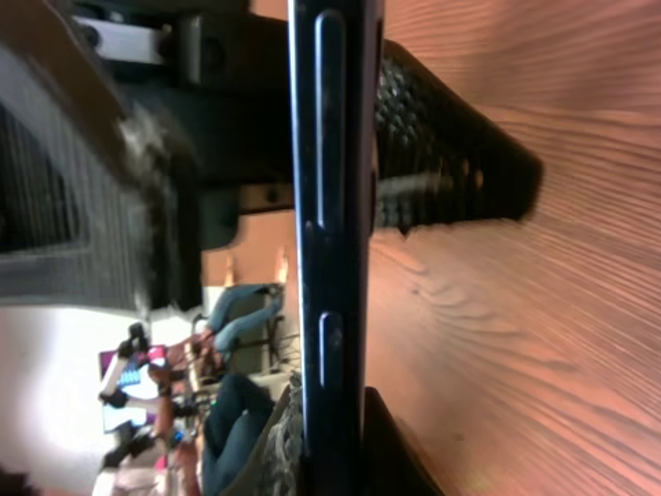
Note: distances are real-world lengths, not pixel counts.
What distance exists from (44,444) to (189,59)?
14.485 ft

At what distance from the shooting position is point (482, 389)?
378mm

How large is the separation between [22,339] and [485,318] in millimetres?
4137

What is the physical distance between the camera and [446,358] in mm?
424

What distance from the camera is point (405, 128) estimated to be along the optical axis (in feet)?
0.41

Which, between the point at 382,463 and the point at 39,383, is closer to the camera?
the point at 382,463

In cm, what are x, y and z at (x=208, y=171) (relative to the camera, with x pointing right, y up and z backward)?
(-3.8, 2.4, -14.3)

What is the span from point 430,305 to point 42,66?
41.1 centimetres

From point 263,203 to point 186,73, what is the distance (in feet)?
0.17

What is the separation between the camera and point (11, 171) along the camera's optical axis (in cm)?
8.5

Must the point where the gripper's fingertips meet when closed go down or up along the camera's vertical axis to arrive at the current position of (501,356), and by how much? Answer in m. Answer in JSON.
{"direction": "down", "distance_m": 0.053}

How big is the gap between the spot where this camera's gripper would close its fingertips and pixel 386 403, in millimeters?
467

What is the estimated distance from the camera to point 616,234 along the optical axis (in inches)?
10.40

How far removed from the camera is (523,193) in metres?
0.10

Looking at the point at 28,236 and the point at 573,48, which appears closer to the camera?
the point at 28,236

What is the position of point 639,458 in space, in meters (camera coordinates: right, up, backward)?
(0.182, -0.124, -0.255)

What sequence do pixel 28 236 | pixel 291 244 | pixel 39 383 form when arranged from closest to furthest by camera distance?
pixel 28 236, pixel 291 244, pixel 39 383

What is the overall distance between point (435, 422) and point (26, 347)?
404.4cm

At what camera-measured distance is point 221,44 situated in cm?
12.5

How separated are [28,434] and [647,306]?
442.1 cm

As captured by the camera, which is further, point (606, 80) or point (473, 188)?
point (606, 80)

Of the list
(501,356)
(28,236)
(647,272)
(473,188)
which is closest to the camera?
(28,236)

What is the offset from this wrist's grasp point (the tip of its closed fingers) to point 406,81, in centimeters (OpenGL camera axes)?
(1.8, 8.1, -3.0)

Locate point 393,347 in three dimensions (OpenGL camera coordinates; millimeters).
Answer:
(73, -115, -515)

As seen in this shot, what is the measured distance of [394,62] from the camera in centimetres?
13.0

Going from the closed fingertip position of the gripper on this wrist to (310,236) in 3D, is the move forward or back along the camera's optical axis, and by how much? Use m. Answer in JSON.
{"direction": "back", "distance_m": 0.029}

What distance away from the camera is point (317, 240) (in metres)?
0.07
